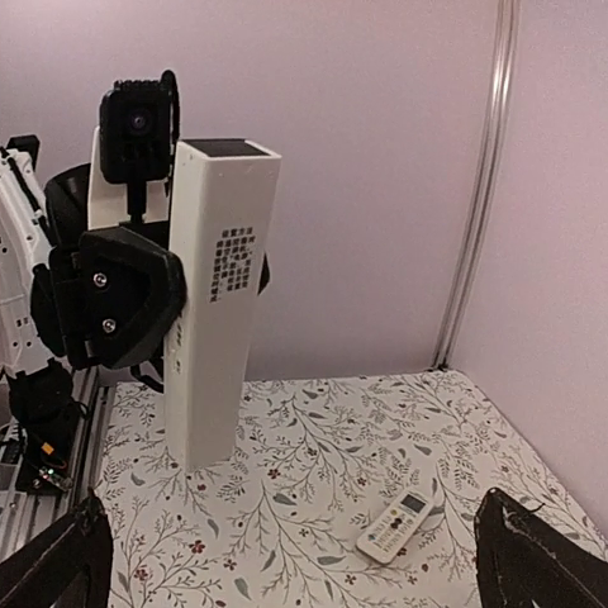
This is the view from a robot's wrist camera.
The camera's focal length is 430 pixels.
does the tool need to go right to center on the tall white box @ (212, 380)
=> no
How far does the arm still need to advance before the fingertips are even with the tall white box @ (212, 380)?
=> 74 millimeters
